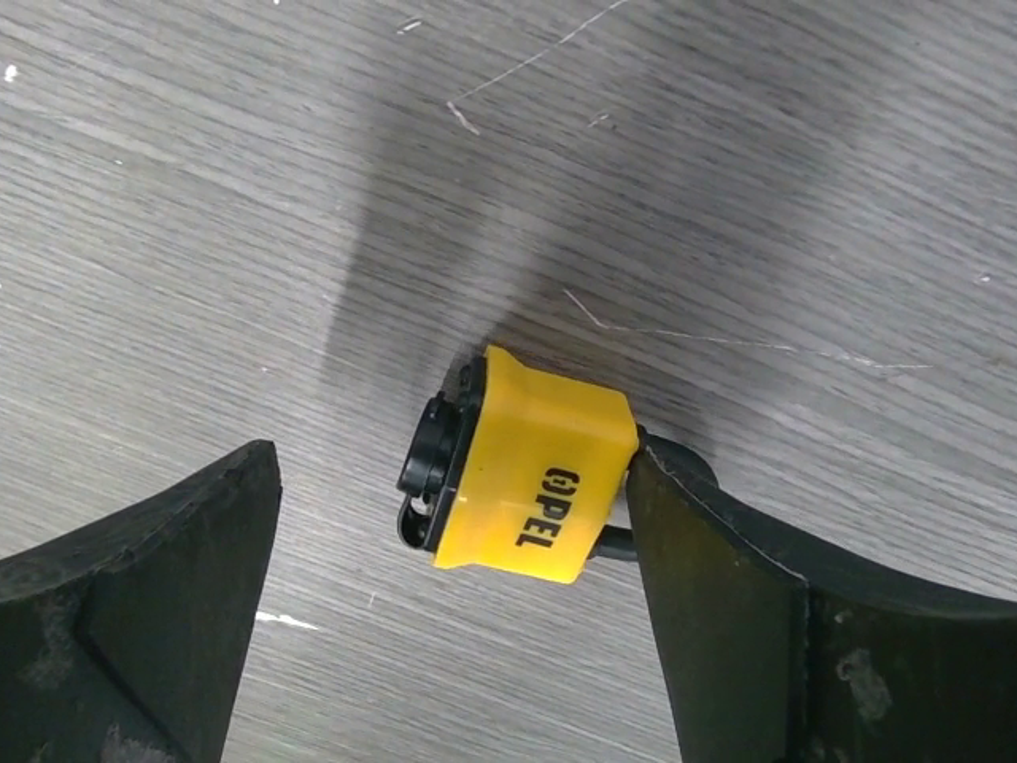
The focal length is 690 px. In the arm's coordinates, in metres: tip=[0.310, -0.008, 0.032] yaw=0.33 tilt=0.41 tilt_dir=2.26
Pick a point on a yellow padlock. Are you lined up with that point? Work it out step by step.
Yellow padlock: pixel (525, 445)
Spot straight below the gripper: (452, 461)
Error right in the picture: about 0.016 m
Error up in the picture: about 0.009 m
Picture right, in the arm's axes = (cos(yaw), sin(yaw)) = (cos(0.33), sin(0.33)) = (0.946, 0.324)
Picture up, in the arm's axes = (-sin(yaw), cos(yaw)) = (-0.324, 0.946)
Move = error right * picture right + error up * picture up = 0.016 * (0.946, 0.324) + 0.009 * (-0.324, 0.946) = (0.012, 0.014) m
Goal = tip + move = (0.310, -0.008) + (0.012, 0.014) = (0.322, 0.006) m
Length of the move = sqrt(0.012^2 + 0.014^2) = 0.018 m
Lined up (within 0.02 m)? 0.018 < 0.02, so yes
